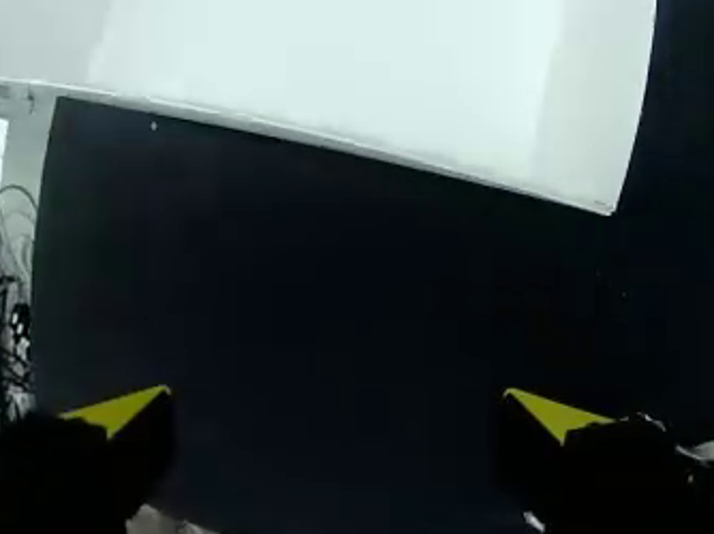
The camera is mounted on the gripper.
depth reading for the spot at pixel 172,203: 33 cm.
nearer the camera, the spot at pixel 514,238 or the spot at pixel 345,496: The spot at pixel 514,238.
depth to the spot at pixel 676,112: 28 cm.
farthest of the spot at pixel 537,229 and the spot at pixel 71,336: The spot at pixel 71,336.
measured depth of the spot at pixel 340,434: 36 cm.
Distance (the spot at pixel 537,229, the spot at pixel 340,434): 22 cm.
